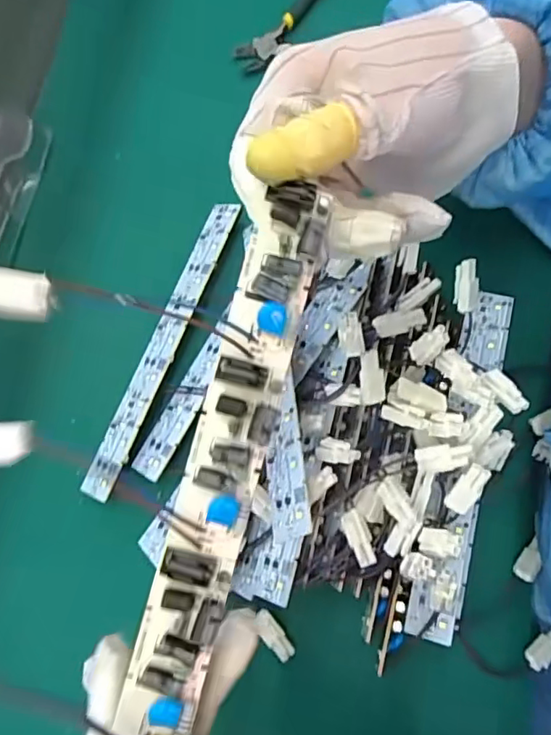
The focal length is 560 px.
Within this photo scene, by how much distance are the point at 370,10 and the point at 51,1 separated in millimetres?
295

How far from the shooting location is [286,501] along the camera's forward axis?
0.26m

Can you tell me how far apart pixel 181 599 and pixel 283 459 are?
0.10 meters

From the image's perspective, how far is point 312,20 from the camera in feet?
1.32

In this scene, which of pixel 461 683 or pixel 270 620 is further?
pixel 461 683

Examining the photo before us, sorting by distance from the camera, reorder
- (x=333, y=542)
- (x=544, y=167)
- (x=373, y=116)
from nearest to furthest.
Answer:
(x=373, y=116)
(x=544, y=167)
(x=333, y=542)

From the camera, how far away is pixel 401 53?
196mm

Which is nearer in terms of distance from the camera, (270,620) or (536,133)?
(536,133)

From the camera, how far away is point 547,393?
1.106 feet

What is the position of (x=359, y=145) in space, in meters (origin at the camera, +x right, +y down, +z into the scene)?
(0.029, -0.078, 0.192)

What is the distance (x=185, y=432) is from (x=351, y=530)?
0.11m

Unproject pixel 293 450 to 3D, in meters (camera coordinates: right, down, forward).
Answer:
(0.009, 0.040, 0.268)

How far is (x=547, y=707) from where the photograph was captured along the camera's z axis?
1.116 ft

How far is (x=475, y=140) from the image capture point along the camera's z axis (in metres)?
0.23

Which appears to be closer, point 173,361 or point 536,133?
point 536,133

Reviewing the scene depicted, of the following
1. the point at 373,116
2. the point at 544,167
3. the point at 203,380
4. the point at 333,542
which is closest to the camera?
the point at 373,116

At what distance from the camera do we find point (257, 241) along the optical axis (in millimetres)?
190

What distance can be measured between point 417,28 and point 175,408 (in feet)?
0.74

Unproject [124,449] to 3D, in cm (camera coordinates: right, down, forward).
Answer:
(-8.5, 4.6, 31.8)

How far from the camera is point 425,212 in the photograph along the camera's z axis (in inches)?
8.07

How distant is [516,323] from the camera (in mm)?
341

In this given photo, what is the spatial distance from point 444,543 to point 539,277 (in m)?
0.20

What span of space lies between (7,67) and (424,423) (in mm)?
442
